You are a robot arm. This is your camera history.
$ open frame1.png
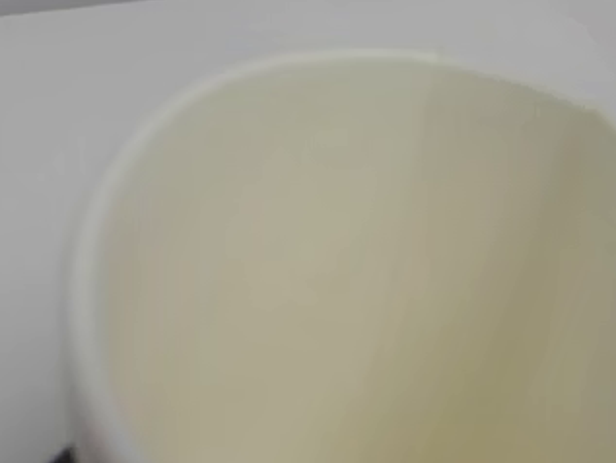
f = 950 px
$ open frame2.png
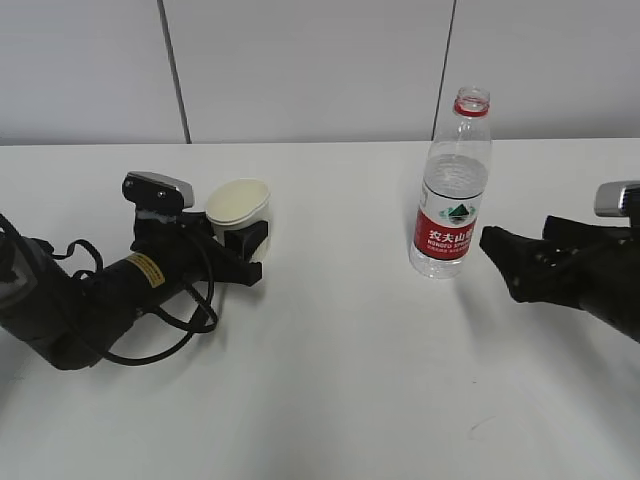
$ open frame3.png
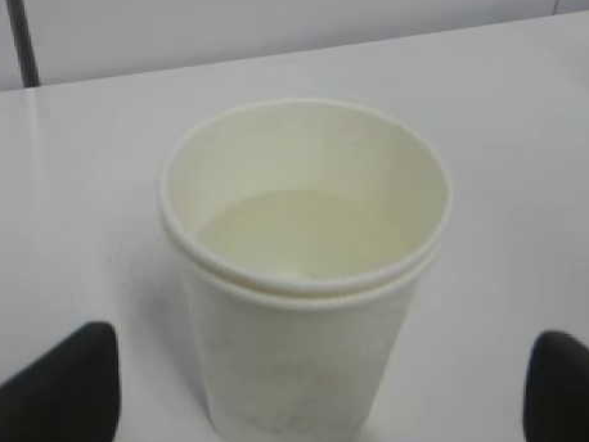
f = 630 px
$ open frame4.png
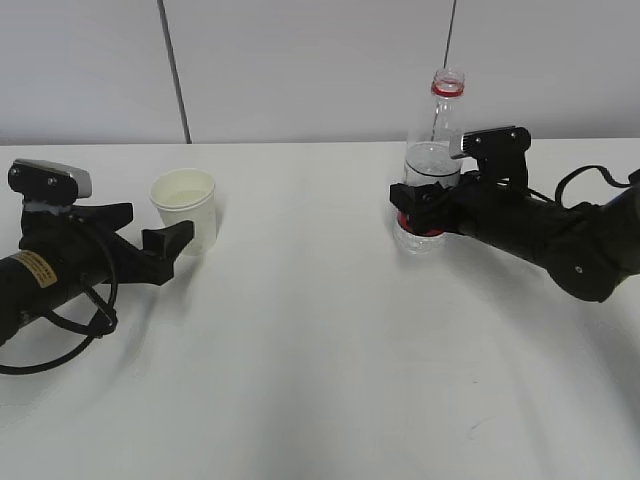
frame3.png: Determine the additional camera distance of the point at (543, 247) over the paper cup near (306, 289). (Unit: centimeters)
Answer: About 14.3 cm
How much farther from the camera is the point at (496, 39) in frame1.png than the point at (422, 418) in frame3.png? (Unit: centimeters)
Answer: 14.5 cm
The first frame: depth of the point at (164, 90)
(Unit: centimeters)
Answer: About 28.4 cm
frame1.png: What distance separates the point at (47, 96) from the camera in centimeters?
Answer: About 27.6 cm
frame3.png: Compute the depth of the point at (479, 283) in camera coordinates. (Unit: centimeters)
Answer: About 24.2 cm
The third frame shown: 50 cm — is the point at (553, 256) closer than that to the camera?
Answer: Yes
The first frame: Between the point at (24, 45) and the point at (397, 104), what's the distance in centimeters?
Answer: About 21.8 cm
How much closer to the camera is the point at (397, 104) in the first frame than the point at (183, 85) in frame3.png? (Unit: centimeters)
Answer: 24.9 cm
